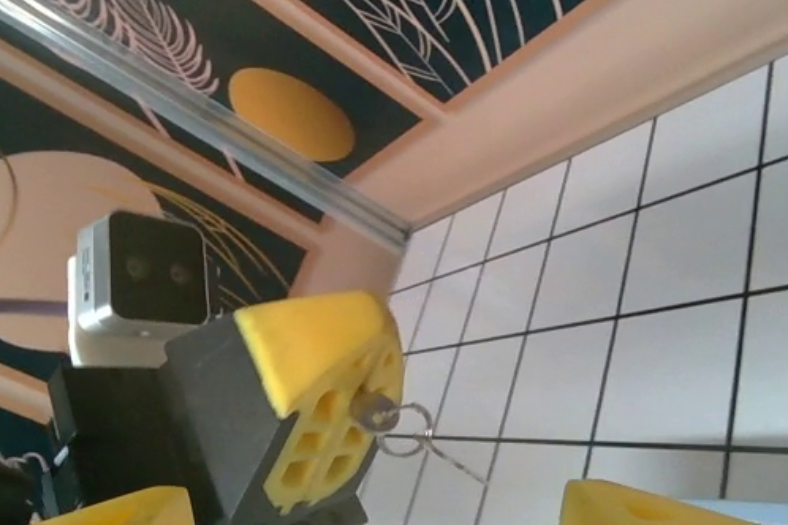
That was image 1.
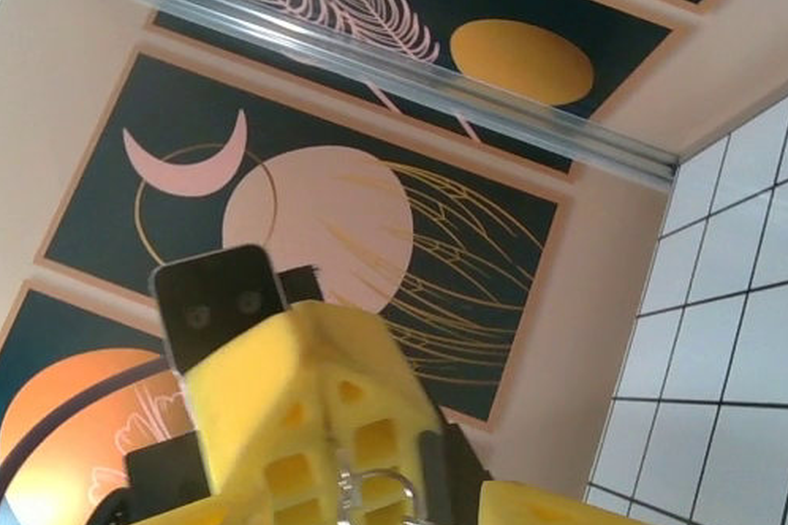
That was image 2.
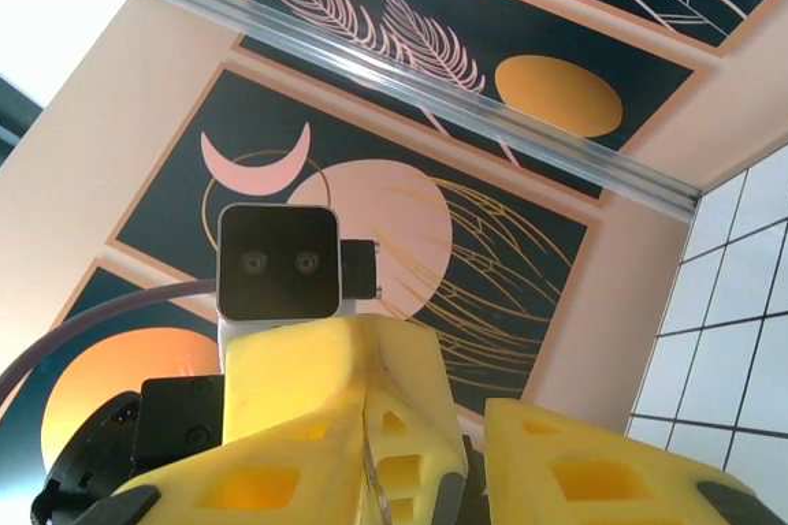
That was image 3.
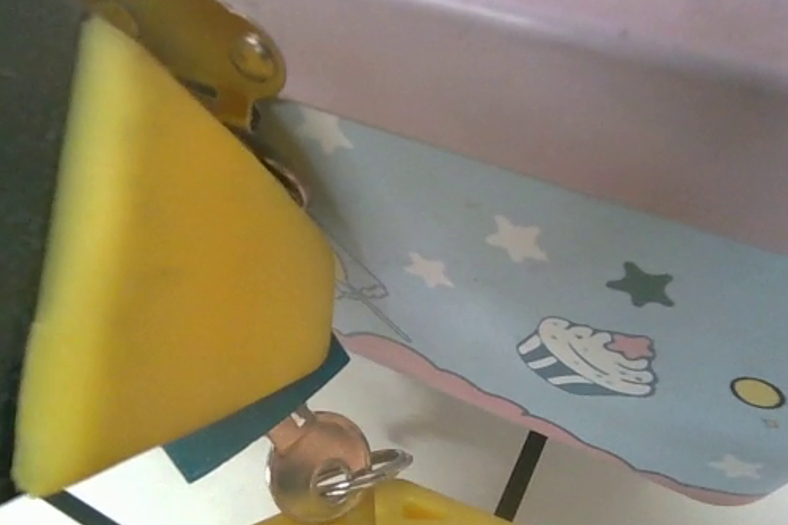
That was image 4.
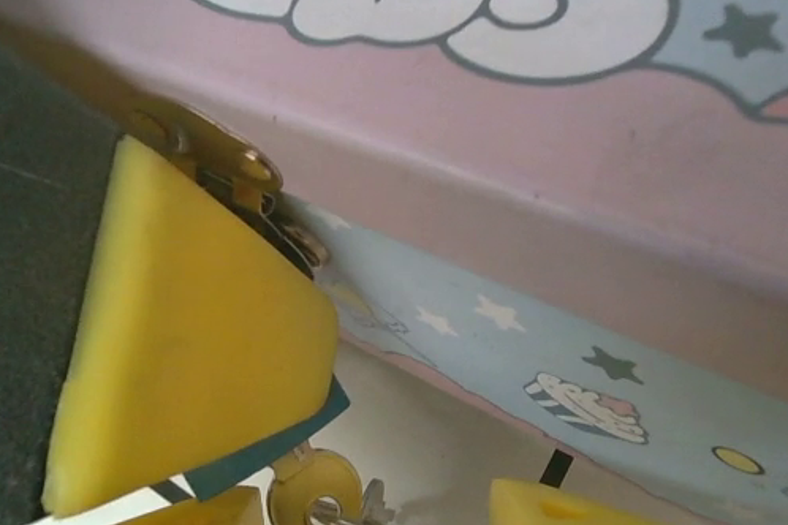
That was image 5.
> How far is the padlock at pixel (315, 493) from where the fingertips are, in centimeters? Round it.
1 centimetre.
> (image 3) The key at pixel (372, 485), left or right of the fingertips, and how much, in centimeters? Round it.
Left by 1 centimetre.
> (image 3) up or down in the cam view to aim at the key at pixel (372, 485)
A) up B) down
B)
